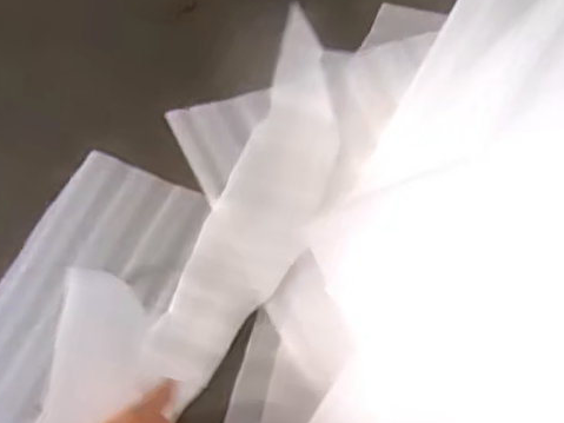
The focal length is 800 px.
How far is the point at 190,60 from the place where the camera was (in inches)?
26.14

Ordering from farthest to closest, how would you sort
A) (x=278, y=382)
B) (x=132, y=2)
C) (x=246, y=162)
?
1. (x=132, y=2)
2. (x=246, y=162)
3. (x=278, y=382)

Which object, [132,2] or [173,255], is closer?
[173,255]

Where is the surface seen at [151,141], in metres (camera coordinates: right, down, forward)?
(-0.103, -0.055, 0.634)

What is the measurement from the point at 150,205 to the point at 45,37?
178mm

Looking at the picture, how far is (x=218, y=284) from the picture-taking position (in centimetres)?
58.6

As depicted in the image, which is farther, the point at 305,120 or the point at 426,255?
the point at 305,120

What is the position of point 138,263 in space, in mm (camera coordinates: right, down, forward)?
(-107, 39, 595)

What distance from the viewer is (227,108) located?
642 millimetres

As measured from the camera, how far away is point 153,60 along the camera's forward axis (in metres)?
0.664

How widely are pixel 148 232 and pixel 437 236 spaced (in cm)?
23.2

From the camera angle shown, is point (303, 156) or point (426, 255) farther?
point (303, 156)

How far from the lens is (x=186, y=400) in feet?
1.832

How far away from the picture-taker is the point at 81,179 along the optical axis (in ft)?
2.050

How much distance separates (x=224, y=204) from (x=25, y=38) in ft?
0.738

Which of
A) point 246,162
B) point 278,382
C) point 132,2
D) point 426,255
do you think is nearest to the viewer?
point 426,255

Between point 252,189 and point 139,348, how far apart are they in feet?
0.480

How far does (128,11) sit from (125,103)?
8.9cm

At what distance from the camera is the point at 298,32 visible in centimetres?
59.8

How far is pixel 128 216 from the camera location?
61.3cm

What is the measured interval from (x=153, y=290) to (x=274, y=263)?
0.299ft

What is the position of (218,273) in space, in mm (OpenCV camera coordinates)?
(-47, 46, 589)

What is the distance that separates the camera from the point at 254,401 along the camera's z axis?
55.5 centimetres
